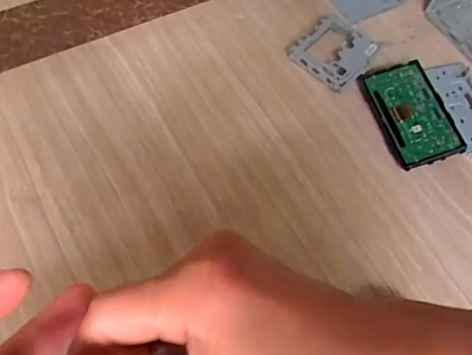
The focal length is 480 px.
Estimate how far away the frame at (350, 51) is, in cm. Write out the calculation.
Edges: (308, 33), (364, 73)
Real span: about 13.1 cm
Span in the image = sqrt((364 - 308)^2 + (73 - 33)^2) = 69 px
Distance from the camera = focal length * real span / span in the image = 480 * 13.1 / 69 = 91.1 cm
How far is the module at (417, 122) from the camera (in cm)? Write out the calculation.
Edges: (362, 90), (471, 90)
Real span: about 19.5 cm
Span in the image = 471 - 362 = 109 px
Distance from the camera = focal length * real span / span in the image = 480 * 19.5 / 109 = 85.9 cm
